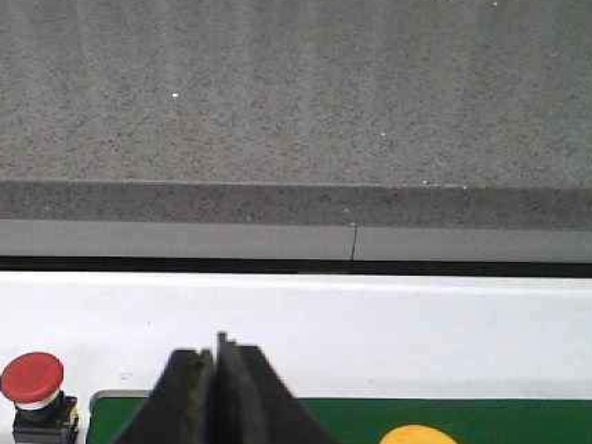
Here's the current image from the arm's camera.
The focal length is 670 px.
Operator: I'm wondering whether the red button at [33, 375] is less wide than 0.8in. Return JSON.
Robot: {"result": false}
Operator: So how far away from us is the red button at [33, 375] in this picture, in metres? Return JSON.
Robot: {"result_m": 0.419}
